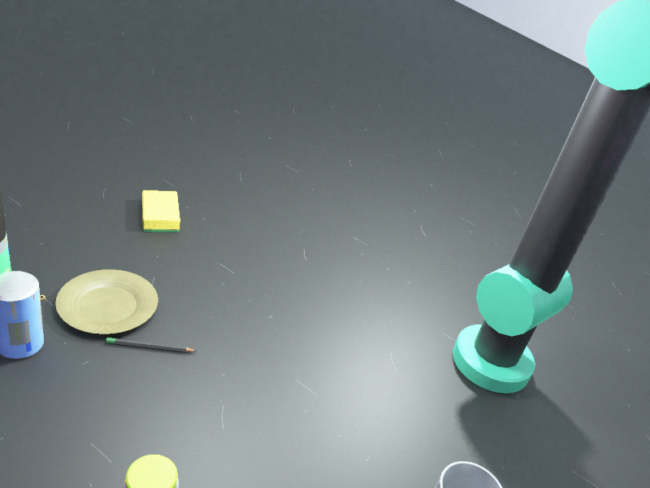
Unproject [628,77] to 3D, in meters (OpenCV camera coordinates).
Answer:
(0.372, -0.204, 0.774)

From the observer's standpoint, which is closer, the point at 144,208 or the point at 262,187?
the point at 144,208

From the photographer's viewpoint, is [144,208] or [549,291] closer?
[549,291]

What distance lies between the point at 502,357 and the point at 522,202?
2.352 ft

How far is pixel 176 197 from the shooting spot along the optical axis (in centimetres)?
132.4

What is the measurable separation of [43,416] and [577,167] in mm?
816

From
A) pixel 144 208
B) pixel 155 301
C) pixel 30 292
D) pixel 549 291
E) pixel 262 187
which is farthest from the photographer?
pixel 262 187

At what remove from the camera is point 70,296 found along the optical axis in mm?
1058

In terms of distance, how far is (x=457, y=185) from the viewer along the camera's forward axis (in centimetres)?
168.3

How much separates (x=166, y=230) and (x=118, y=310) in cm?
25.0

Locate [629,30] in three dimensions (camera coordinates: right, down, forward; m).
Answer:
(0.366, -0.257, 0.759)

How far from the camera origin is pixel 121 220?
50.23 inches

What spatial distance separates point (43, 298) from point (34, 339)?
128 millimetres

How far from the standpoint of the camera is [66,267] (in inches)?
44.51

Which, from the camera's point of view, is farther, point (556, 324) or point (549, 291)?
point (556, 324)

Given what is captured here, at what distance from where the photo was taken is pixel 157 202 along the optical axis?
1293 mm

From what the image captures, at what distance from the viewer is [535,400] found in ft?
3.551

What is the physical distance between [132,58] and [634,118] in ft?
5.169

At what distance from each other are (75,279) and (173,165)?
1.556 feet

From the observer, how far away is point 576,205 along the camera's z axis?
2.937ft

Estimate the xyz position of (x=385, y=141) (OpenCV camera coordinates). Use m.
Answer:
(0.175, -0.295, 1.821)

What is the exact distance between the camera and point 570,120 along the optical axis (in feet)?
7.442

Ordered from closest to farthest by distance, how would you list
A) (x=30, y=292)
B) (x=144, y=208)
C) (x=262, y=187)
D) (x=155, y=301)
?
(x=30, y=292)
(x=155, y=301)
(x=144, y=208)
(x=262, y=187)
